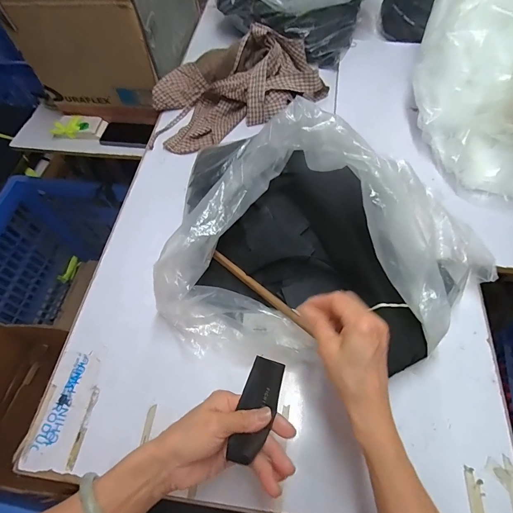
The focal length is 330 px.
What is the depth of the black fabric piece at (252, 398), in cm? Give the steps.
Endpoints: (273, 361), (238, 464)
Actual size ≈ 11.1 cm
Apparent size = √((273 - 238)² + (464 - 361)²) = 109 px
Distance from the camera = focal length × actual size / apparent size = 330 × 11.1 / 109 = 33.6 cm
